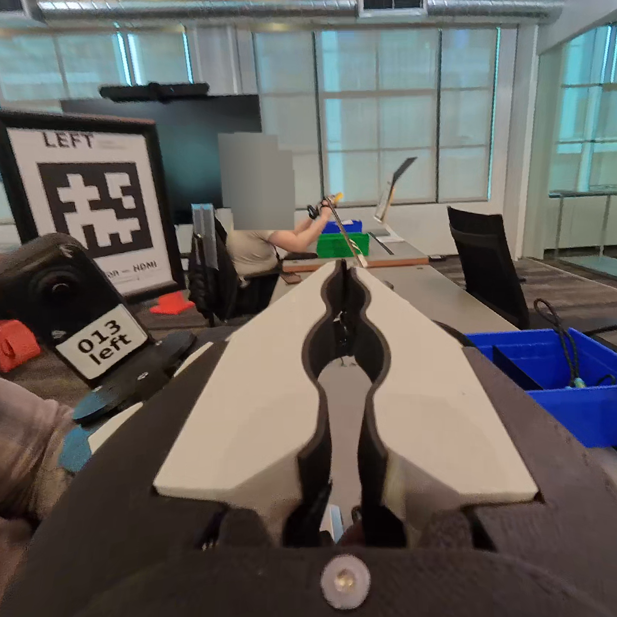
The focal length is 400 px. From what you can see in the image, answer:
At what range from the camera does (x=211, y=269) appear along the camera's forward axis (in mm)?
2154

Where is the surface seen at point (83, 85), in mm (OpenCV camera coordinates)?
(-2558, -2591, 4911)

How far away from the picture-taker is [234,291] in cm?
241.3

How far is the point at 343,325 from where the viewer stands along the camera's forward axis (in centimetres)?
19.1

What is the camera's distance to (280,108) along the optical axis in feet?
16.385

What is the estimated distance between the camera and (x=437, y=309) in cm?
131.2

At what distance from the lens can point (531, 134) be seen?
465.9 centimetres

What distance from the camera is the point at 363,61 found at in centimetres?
482.2

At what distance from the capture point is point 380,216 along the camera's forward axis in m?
2.492

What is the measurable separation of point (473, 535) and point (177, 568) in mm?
41

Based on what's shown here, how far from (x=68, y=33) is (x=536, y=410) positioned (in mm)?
6191

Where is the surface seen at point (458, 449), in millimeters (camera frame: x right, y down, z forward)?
(27, 25, 69)

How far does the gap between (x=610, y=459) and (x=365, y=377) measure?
1.346 ft

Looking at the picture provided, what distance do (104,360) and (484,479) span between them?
0.237 metres

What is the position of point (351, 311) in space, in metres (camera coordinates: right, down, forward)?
(0.015, 0.001, 0.128)

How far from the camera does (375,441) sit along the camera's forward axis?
72mm
